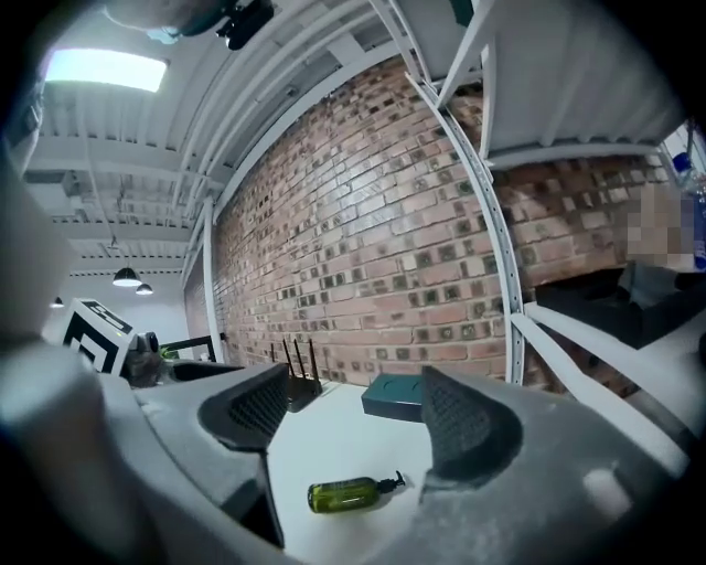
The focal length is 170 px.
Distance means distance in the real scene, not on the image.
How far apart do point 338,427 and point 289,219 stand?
923 millimetres

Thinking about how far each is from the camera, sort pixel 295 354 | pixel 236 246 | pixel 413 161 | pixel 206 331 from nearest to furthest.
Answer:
pixel 413 161 → pixel 295 354 → pixel 236 246 → pixel 206 331

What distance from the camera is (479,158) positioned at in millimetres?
328

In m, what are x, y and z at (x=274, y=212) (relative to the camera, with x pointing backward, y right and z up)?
(-0.905, -0.479, 0.429)

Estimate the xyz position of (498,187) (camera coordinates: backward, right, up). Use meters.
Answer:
(-0.357, 0.424, 0.284)

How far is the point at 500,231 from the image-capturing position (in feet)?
1.06

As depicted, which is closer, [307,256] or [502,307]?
[502,307]

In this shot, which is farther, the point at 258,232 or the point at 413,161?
the point at 258,232

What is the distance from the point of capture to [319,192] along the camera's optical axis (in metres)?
0.71

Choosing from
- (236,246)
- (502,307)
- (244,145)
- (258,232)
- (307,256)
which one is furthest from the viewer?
(244,145)

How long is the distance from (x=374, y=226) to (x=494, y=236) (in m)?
0.37

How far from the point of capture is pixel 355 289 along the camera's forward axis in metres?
0.62

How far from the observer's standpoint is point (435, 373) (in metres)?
0.08

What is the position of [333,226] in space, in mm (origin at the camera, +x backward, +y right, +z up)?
(-668, -83, 236)

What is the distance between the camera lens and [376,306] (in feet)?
1.89

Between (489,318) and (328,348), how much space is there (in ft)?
2.01

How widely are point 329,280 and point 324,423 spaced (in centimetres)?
51.4

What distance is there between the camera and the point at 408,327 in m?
0.52

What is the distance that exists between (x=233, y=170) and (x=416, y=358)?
2570 mm

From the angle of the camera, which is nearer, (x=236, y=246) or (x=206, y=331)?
(x=236, y=246)

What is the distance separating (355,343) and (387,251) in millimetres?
367

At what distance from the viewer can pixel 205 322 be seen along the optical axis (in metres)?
2.01

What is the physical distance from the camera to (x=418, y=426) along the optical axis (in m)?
0.34
